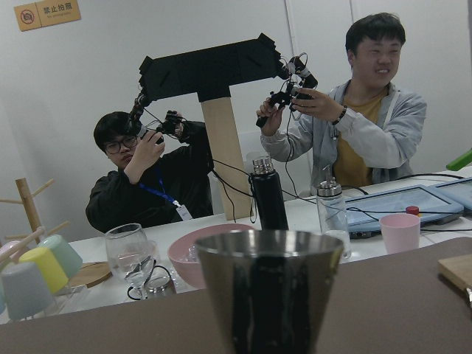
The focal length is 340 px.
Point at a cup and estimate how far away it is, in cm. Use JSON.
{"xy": [400, 226], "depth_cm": 70.6}
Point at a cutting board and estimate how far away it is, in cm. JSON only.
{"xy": [456, 268], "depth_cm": 42.4}
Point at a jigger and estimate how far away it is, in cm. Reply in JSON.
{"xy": [269, 278], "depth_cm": 18.5}
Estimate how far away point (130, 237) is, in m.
0.584
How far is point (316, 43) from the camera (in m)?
2.260
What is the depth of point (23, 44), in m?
2.185
